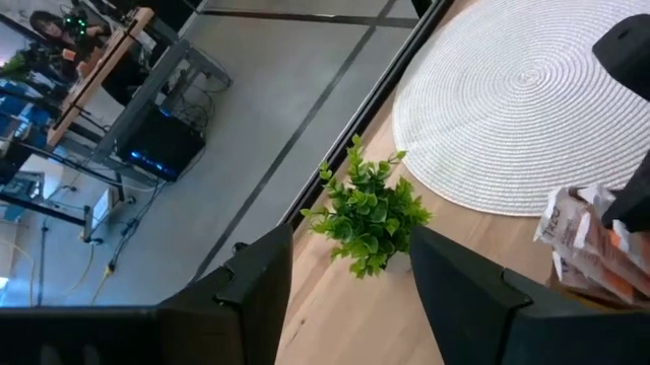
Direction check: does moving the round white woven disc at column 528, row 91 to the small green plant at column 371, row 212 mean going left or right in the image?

left

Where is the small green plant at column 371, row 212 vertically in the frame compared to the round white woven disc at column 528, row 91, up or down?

down

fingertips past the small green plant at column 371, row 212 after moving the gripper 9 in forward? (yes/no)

yes

